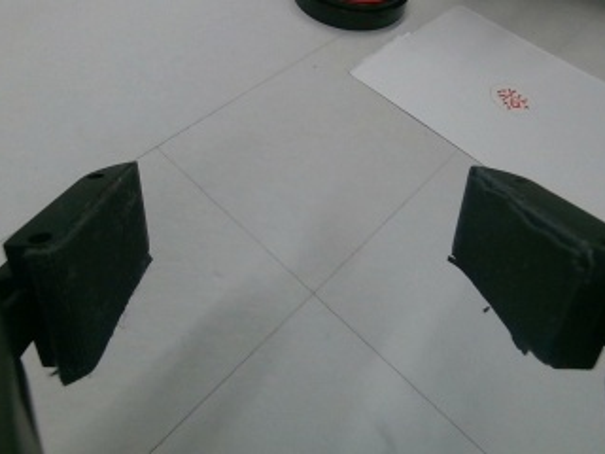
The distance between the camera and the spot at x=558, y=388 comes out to 0.143 m.
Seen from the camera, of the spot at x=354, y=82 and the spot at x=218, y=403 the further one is the spot at x=354, y=82.
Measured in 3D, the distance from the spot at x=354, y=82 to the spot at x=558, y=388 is 0.158 m.
